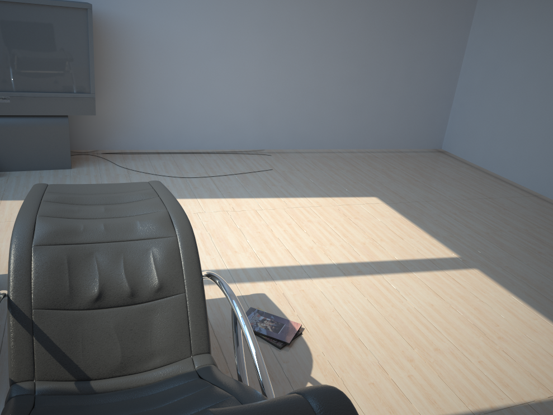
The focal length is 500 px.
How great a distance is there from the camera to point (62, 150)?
4514 mm

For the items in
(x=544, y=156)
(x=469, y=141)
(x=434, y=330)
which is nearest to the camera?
(x=434, y=330)

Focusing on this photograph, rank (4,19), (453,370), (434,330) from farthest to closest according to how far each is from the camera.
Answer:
(4,19)
(434,330)
(453,370)

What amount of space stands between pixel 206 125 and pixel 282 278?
271 centimetres

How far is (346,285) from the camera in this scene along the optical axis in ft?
10.5

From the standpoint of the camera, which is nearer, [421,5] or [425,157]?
[421,5]

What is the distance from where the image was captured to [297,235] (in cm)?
381

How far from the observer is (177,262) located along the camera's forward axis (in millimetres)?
2024

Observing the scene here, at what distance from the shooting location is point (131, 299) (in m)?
1.92

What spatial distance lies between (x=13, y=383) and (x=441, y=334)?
2.15 meters

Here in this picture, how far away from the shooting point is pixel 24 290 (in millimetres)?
1785

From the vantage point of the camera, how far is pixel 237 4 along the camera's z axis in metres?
5.02

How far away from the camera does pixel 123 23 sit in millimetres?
4710

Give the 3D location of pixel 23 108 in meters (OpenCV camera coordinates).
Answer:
(-2.18, -0.86, 4.27)

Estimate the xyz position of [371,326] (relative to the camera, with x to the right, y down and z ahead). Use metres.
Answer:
(0.54, 0.67, 2.80)

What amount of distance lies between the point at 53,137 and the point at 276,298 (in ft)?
9.02

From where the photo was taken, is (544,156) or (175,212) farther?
(544,156)

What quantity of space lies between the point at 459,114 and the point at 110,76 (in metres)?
4.24

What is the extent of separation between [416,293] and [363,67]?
11.2ft

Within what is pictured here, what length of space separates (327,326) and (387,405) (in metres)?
0.60

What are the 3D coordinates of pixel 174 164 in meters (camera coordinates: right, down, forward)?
(-1.04, -0.43, 5.04)

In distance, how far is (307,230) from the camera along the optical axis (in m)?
3.90
